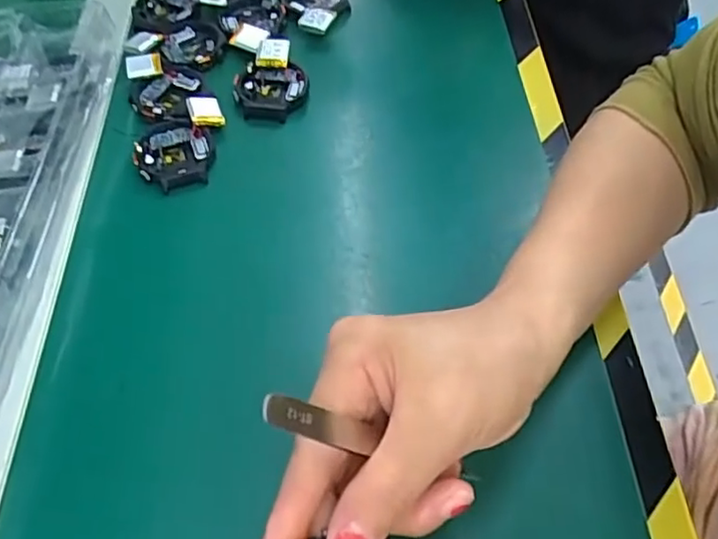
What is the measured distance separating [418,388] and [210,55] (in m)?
0.328

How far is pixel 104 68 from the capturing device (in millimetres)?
438

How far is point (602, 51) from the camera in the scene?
2.169 ft

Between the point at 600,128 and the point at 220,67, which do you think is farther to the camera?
the point at 220,67

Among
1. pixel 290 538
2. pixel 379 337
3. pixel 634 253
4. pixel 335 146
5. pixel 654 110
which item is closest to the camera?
pixel 290 538

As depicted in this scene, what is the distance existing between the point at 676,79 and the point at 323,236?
0.662 ft

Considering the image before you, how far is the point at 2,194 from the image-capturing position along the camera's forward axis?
1.185 feet

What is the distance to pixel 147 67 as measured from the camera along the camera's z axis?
426mm

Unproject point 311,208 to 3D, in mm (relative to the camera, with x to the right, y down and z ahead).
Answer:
(-29, -37, 387)

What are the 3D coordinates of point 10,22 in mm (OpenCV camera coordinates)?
(-242, -171, 430)

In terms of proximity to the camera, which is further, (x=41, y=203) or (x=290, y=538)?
(x=41, y=203)

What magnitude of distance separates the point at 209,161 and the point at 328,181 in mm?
75

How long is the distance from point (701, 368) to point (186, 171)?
102.1cm

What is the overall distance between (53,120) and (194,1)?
14.9 cm

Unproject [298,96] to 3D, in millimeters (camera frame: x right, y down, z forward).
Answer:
(-40, -115, 422)

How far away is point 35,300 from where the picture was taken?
0.337 meters

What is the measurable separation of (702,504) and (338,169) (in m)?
0.318

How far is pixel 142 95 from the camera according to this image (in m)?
0.420

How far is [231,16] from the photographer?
1.526 feet

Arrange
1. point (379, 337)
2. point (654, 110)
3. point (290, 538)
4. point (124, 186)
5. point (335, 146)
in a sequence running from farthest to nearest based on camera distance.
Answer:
point (335, 146)
point (124, 186)
point (654, 110)
point (379, 337)
point (290, 538)

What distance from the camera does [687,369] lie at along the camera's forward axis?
3.721 ft

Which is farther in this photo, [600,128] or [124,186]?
[124,186]

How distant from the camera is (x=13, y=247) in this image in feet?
1.136
